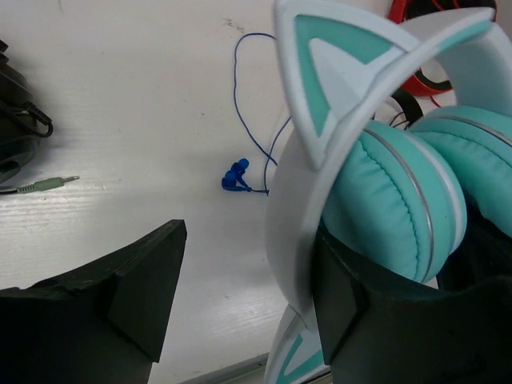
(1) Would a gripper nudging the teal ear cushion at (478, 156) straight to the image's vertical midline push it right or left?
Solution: Left.
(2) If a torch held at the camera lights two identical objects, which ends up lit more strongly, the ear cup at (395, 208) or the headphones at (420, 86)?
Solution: The ear cup.
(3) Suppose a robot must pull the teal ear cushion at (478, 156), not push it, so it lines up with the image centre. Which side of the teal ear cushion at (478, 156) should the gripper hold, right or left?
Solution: Left.
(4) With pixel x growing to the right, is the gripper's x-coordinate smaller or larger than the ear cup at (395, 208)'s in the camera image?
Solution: Smaller.
